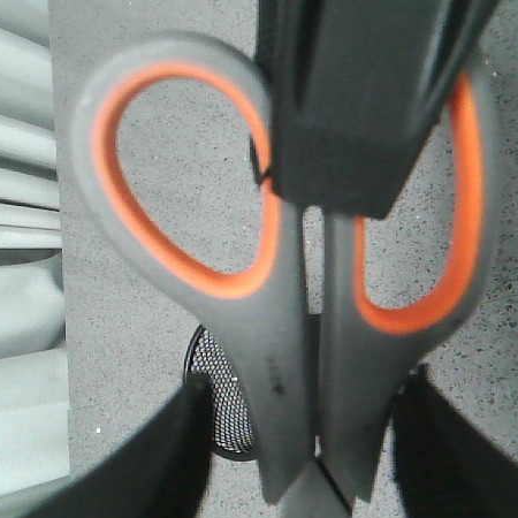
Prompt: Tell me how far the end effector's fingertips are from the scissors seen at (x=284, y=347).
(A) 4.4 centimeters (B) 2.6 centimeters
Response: (B) 2.6 centimeters

